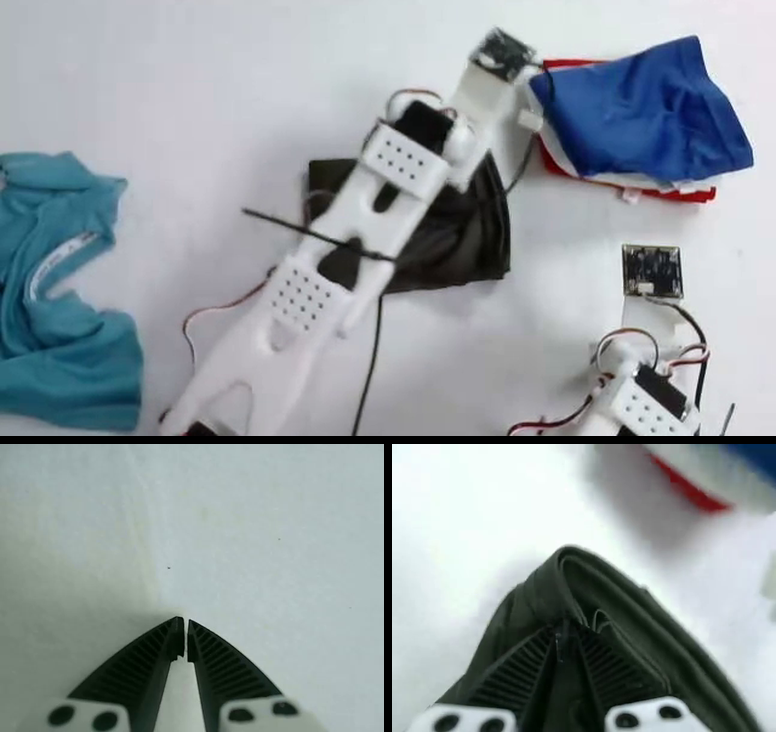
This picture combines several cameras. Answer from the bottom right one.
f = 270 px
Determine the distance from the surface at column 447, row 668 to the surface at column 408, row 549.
7.4cm

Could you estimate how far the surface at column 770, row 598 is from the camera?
15.4cm

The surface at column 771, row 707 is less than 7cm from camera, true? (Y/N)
N

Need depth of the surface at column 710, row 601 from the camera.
15.5cm

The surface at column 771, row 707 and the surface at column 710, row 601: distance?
7.1cm

